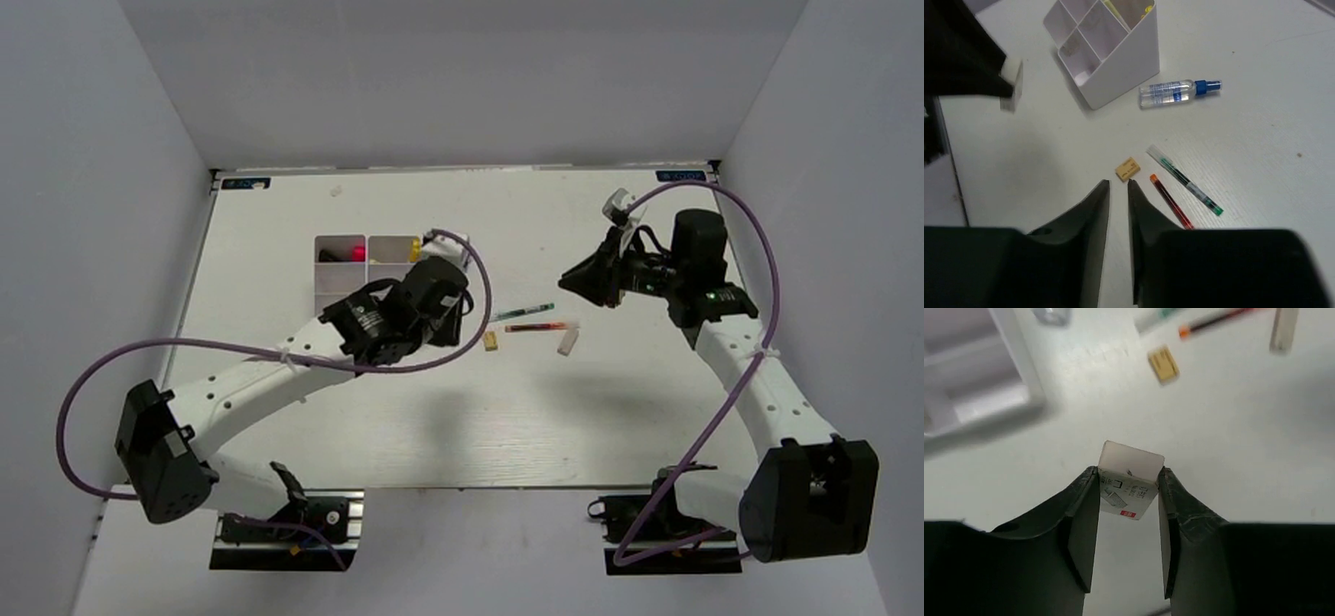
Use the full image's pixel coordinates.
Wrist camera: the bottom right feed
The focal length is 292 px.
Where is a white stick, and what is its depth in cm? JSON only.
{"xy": [1283, 323], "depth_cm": 32.2}
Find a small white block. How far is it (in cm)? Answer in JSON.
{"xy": [1129, 481], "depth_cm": 13.7}
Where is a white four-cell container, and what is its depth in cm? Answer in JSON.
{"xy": [1009, 372], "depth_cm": 30.0}
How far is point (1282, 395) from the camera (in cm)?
33.4
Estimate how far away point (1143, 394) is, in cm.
31.9
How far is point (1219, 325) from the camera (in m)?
0.320
